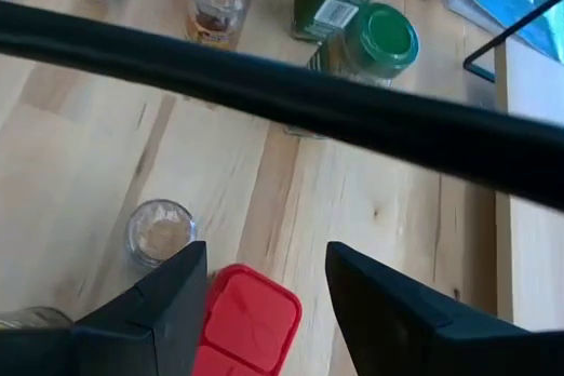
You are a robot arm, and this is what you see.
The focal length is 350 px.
Q1. Is the separation between the red tin at column 243, row 325 and the tool tip below 84 millimeters? Reply YES or NO.
A1. YES

